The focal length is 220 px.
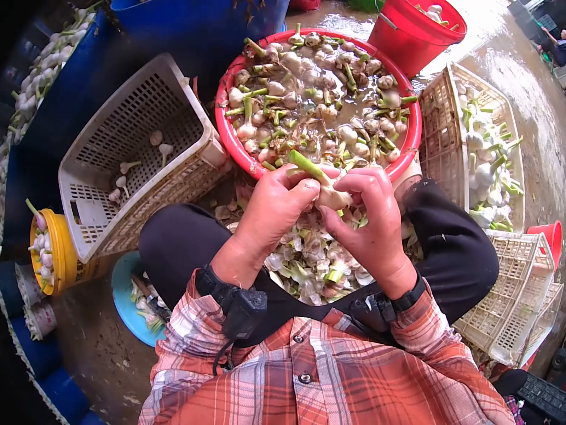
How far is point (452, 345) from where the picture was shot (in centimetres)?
20.1

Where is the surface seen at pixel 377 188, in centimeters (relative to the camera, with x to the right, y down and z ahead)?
(9.9, -2.5, 21.3)

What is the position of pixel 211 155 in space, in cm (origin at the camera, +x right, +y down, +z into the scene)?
(-17.6, -13.7, 50.4)

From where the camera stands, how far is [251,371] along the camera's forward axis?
0.187 metres

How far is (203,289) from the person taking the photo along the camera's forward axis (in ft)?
0.761

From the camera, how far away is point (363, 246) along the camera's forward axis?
0.235 metres

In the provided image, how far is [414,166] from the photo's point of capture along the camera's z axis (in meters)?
0.575

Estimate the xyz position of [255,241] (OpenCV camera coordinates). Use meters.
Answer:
(-0.029, 0.030, 0.227)

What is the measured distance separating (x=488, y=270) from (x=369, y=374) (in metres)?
0.281

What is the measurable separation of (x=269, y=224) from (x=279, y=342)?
0.594 ft

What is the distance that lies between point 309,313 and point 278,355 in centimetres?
15.3

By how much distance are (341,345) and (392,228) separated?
160 mm

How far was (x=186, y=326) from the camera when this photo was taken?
0.768 feet

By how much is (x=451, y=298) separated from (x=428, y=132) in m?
0.566

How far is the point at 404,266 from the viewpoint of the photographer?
0.238 m

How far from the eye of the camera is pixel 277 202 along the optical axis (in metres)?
0.227

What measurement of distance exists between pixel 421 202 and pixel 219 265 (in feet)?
1.641

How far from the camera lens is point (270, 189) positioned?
0.791 ft
